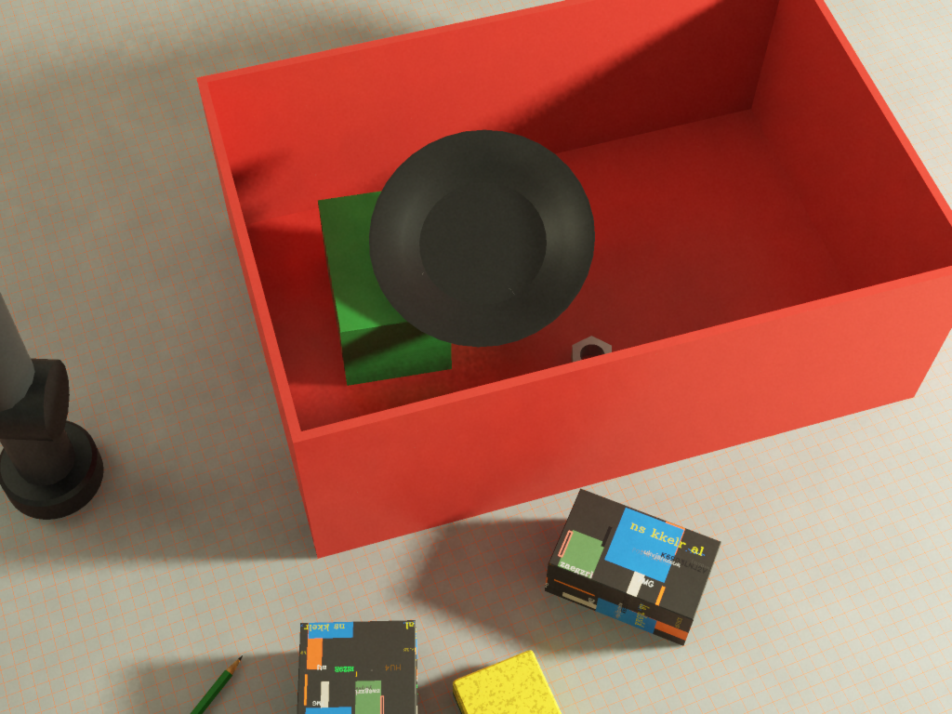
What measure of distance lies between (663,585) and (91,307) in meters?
0.643

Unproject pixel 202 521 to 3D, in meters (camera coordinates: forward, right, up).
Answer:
(1.287, -0.253, -0.152)

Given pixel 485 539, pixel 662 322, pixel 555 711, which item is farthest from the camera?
pixel 662 322

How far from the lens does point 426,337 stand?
1315 mm

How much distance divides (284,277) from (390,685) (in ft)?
1.556

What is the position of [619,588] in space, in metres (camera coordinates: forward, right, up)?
(1.188, 0.123, -0.197)

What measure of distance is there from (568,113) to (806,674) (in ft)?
2.046

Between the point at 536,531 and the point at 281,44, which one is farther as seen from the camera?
the point at 281,44

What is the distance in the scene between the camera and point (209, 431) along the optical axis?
1.337 meters

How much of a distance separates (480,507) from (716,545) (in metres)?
0.218

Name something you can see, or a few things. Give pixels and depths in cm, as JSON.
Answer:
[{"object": "plate", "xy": [482, 238], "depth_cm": 130.8}]

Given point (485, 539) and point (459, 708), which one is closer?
point (459, 708)

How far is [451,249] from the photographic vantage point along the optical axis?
1.308m

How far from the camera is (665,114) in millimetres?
1522

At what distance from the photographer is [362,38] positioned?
5.300 ft

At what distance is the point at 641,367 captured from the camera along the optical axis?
1.148 meters

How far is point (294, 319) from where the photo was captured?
1.403m

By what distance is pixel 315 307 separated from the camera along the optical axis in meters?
1.411
